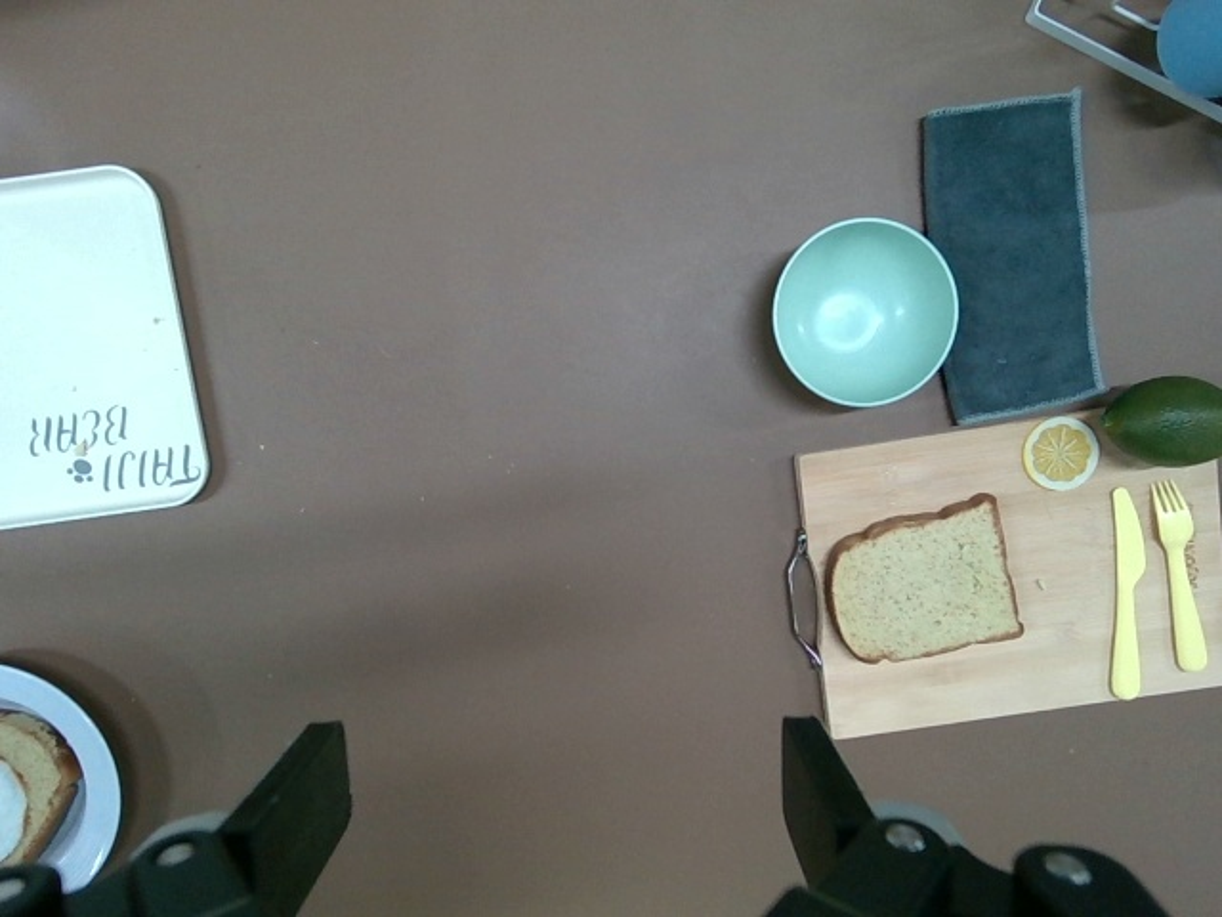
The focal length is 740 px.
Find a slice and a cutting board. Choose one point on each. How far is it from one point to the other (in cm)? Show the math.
Slice: at (919, 583), depth: about 59.0 cm
Cutting board: at (1058, 533), depth: about 58.5 cm
Difference in the image plane: about 11.7 cm
Depth difference = 59.0 - 58.5 = 0.5 cm
Distance = sqrt(difference in the image plane^2 + depth difference^2) = sqrt(11.7^2 + 0.5^2) = 11.7 cm
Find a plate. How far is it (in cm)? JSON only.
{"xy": [83, 841], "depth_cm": 59.0}
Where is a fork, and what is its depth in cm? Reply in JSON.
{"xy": [1173, 516], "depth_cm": 57.9}
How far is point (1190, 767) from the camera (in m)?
0.609
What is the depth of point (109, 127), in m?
0.562
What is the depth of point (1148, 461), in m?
0.546
